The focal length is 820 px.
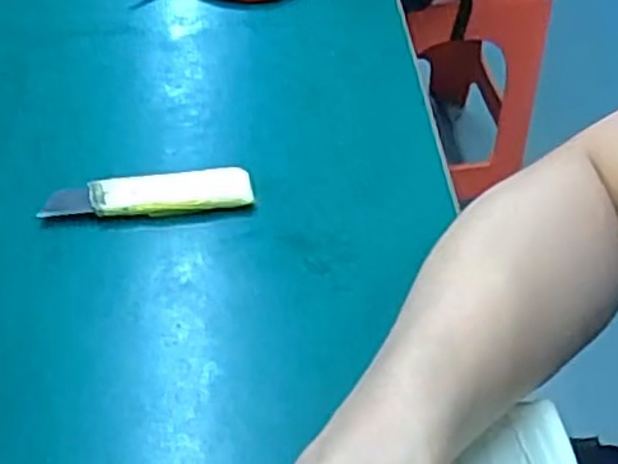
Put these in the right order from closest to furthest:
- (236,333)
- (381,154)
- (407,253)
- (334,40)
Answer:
1. (236,333)
2. (407,253)
3. (381,154)
4. (334,40)

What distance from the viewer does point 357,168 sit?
456 mm

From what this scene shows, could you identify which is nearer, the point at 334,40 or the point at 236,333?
the point at 236,333

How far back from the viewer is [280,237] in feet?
1.357

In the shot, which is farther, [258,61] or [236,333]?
[258,61]

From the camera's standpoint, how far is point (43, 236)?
1.332 feet

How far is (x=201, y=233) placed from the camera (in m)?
0.412

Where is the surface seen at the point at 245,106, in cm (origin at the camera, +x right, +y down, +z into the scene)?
(-3.7, -7.4, 47.9)

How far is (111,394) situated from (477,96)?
142.1 centimetres

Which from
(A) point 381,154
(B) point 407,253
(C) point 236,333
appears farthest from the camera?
(A) point 381,154

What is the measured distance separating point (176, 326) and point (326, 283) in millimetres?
76

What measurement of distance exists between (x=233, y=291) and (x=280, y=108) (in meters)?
0.137

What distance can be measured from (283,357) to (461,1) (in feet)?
2.835

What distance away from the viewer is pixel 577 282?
342 millimetres

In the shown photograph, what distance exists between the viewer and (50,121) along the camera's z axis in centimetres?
45.8

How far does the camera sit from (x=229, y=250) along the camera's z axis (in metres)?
0.405

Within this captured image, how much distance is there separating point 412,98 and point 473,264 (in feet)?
0.637

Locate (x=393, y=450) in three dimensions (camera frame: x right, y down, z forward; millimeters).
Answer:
(25, 64, 240)

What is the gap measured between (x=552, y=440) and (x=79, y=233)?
24.2 cm

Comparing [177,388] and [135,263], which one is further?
[135,263]

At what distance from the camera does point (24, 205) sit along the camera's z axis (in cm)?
41.3

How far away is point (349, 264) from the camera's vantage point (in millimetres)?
408

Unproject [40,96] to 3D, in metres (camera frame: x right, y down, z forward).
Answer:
(-0.158, -0.080, 0.473)
